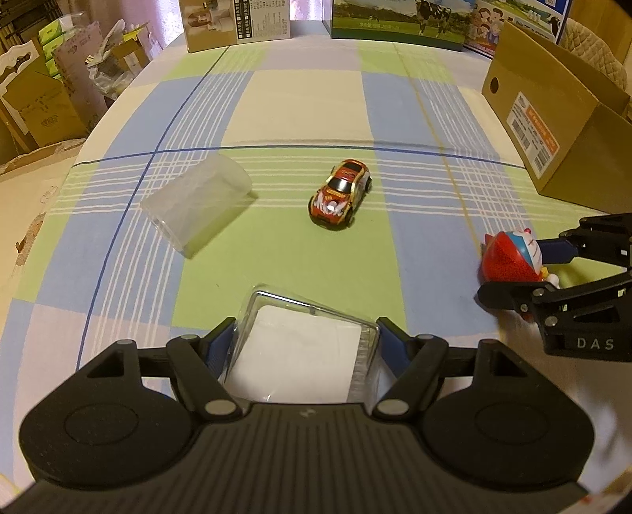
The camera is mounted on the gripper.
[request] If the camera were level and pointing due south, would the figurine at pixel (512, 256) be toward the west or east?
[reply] west
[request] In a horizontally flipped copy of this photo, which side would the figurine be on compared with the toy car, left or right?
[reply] left
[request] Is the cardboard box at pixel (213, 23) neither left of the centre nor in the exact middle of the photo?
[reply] no
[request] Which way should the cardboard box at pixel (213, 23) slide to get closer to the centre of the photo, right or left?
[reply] right
